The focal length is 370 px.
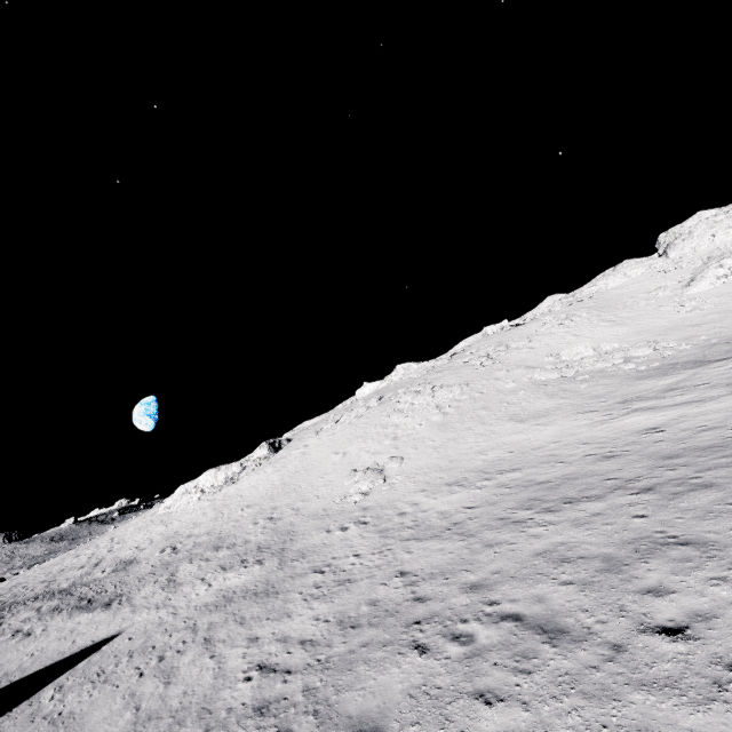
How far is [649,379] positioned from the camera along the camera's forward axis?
23.1 m

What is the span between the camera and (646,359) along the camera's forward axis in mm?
26859

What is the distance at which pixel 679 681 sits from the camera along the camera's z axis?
5750mm

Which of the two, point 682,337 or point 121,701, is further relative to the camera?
point 682,337

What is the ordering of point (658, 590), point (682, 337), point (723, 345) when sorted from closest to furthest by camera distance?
1. point (658, 590)
2. point (723, 345)
3. point (682, 337)

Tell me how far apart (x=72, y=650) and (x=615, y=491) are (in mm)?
23117

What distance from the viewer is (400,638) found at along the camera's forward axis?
9414 millimetres

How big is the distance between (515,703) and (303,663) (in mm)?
6047

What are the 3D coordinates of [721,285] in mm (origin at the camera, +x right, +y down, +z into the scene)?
(36296, -8241, 37406)

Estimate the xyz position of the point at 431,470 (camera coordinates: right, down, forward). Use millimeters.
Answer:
(4049, 6443, 22531)

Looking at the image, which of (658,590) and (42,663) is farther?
(42,663)

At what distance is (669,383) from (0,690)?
34.7 meters

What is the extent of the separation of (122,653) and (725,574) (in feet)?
64.3

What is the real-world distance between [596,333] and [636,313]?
5.80 metres

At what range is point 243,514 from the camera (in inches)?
1101

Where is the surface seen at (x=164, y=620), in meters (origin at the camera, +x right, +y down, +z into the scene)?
(-8.94, 11.27, 16.20)

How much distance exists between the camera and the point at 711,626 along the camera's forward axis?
6.44 metres

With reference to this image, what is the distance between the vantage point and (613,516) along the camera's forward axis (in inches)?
430

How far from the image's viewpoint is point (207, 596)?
17.2 m

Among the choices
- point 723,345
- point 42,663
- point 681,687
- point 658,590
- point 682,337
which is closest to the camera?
point 681,687

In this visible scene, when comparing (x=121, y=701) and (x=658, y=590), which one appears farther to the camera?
(x=121, y=701)

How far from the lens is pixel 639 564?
856 cm

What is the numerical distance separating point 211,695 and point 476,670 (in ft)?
25.4
